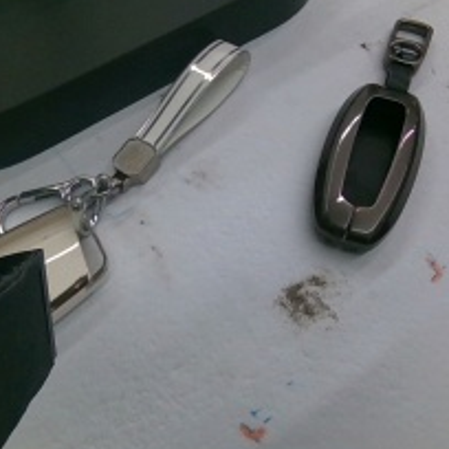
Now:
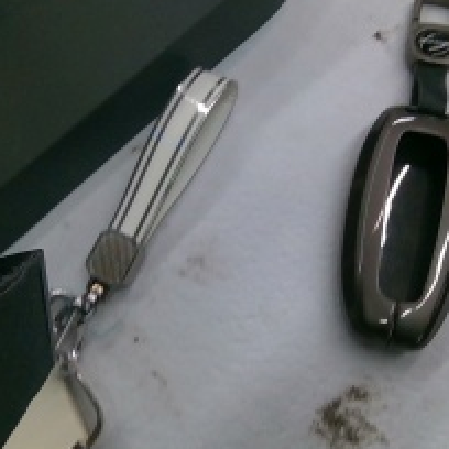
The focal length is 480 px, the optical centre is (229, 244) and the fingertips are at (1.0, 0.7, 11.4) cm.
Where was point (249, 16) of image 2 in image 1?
[267, 17]
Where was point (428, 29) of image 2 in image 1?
[402, 42]
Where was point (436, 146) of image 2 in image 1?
[397, 109]
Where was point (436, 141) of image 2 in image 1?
[397, 106]
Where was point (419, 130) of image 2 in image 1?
[385, 98]
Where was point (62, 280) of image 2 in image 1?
[90, 171]
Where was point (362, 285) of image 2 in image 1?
[328, 199]
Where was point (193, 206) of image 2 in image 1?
[203, 137]
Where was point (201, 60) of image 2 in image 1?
[225, 36]
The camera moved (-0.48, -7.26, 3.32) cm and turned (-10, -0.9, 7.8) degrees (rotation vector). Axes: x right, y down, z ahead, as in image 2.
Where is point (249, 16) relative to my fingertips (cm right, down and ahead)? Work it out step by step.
In image 1: (267, 17)
Lens distortion: small
Corrected for the turn = (267, 17) rotated by (10, 0.9, -7.8) degrees = (238, -100)
Parallax in y = -100 − 16 = -116 px
Pixels from centre = -100 − 244 = -344 px
Depth = (focal length × move down − pixels from centre × move ahead) / parallax = (480 × (-7.26) − (-344) × 3.32) / (-116) = (-3484.8 − (-1142.08)) / (-116) = -2342.72 / (-116) = 20.2 cm
Right of the camera = (x − centre x) × depth / focal length = (249 − 229) × 20.2 / 480 = 0.8 cm
Down from the camera = (y − centre y) × depth / focal length = (16 − 244) × 20.2 / 480 = -9.6 cm
Offset = (right, down, depth) − fingertips = (0.8, -9.6, 20.2) − (1.0, 0.7, 11.4) = (-0.2, -10.3, 8.8) cm
If I closed now, would that point be between the fingertips? no
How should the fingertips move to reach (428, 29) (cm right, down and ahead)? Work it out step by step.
In image 1: (402, 42)
Lens distortion: small
Corrected for the turn = (402, 42) rotated by (10, 0.9, -7.8) degrees = (390, -93)
Parallax in y = -93 − 29 = -122 px
Pixels from centre = -93 − 244 = -337 px
Depth = (focal length × move down − pixels from centre × move ahead) / parallax = (480 × (-7.26) − (-337) × 3.32) / (-122) = (-3484.8 − (-1118.84)) / (-122) = -2365.96 / (-122) = 19.4 cm
Right of the camera = (x − centre x) × depth / focal length = (428 − 229) × 19.4 / 480 = 8.0 cm
Down from the camera = (y − centre y) × depth / focal length = (29 − 244) × 19.4 / 480 = -8.7 cm
Offset = (right, down, depth) − fingertips = (8.0, -8.7, 19.4) − (1.0, 0.7, 11.4) = (7.0, -9.4, 8.0) cm
If I closed now, would that point be between the fingertips? no
